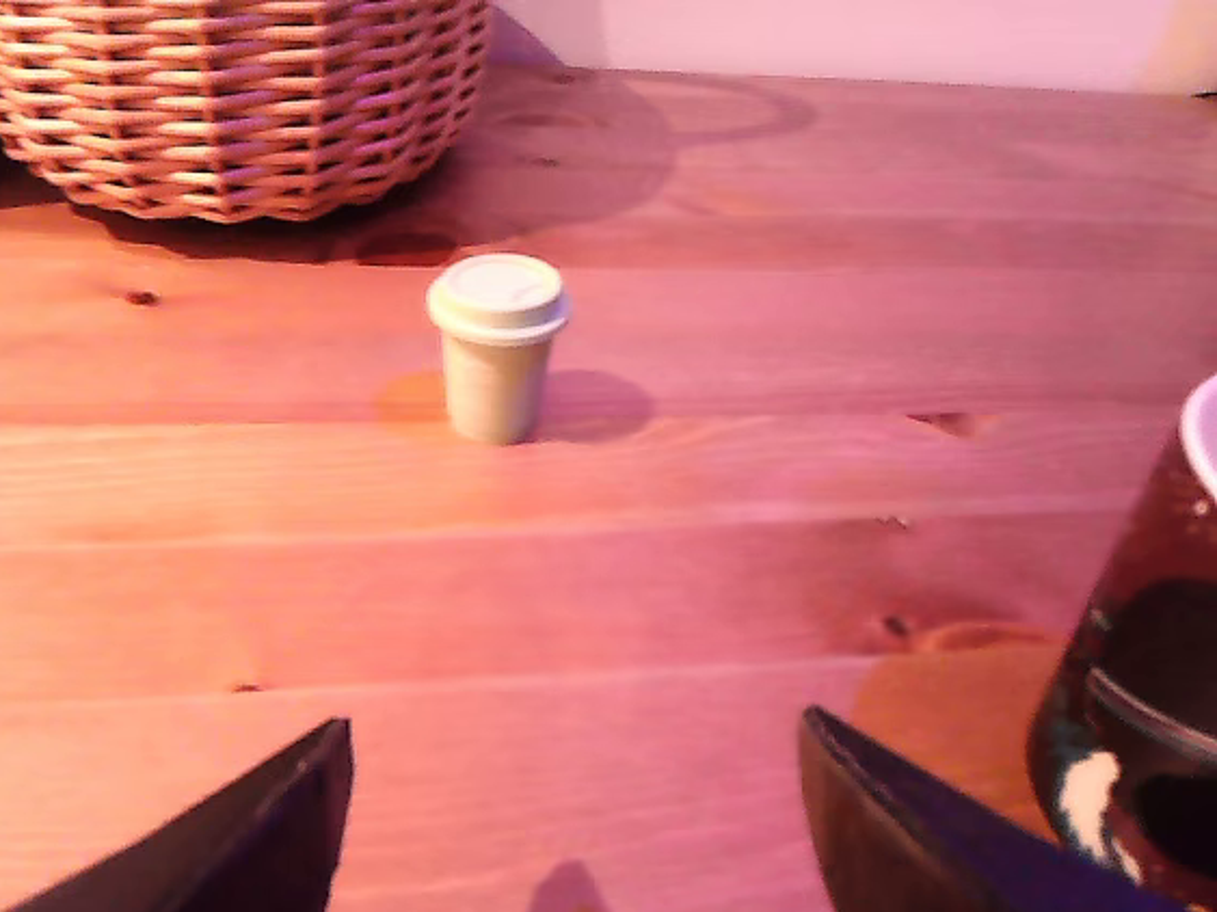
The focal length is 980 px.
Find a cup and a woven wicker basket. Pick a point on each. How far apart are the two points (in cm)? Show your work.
Cup: pixel (498, 307), depth ≈ 24.0 cm
Woven wicker basket: pixel (215, 109), depth ≈ 29.5 cm
Gap across the image ≈ 11.1 cm
Depth gap = 29.5 - 24.0 = 5.5 cm
Straight-line distance = sqrt(gap across the image^2 + depth gap^2) = sqrt(11.1^2 + 5.5^2) = 12.4 cm
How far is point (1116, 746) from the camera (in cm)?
16.5
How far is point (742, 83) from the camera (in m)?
0.524
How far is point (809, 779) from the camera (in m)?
0.126
